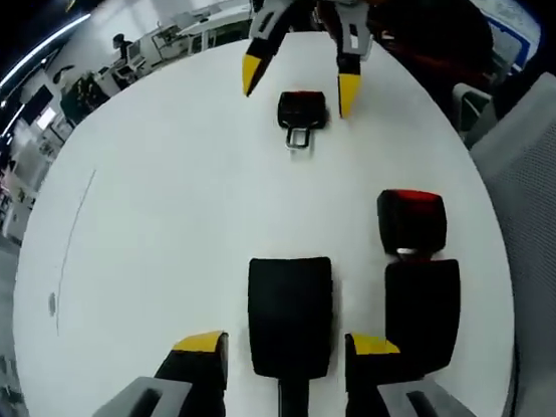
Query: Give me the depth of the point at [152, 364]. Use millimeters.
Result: About 128 millimeters.
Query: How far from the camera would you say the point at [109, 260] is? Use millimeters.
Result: About 189 millimeters.
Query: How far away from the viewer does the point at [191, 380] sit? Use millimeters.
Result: About 55 millimeters.
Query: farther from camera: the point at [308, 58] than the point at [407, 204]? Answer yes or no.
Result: Yes.
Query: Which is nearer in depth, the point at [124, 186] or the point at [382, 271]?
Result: The point at [382, 271].
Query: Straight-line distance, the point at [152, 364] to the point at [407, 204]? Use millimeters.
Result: About 250 millimeters.
